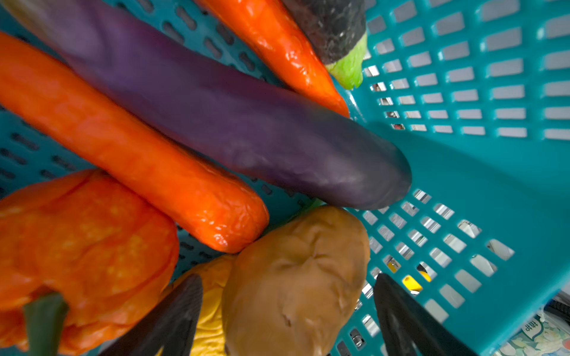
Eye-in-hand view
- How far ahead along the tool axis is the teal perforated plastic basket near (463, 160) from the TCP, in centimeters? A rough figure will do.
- Still 4 cm.
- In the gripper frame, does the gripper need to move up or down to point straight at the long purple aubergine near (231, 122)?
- It's up.
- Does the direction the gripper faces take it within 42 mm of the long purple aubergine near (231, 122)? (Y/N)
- N
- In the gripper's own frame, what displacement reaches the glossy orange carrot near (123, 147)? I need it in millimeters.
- Go 64 mm left, 60 mm up and 13 mm forward.
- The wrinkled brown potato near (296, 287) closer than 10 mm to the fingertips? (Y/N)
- N
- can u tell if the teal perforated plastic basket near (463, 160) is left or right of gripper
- Easy: right.
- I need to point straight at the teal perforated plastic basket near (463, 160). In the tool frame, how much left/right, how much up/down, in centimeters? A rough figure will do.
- It's 10 cm right and 4 cm up.
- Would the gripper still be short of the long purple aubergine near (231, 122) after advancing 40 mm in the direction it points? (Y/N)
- N
